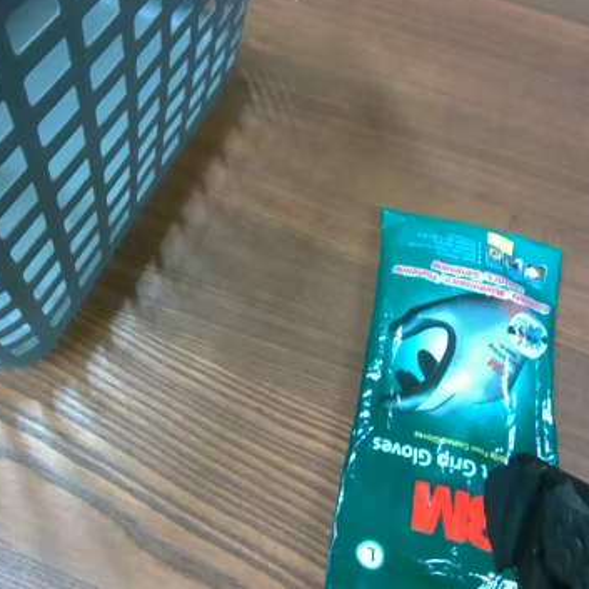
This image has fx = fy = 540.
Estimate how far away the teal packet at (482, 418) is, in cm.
34.9
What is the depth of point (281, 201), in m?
0.44
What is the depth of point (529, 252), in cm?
40.9
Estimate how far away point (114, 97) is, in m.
0.25
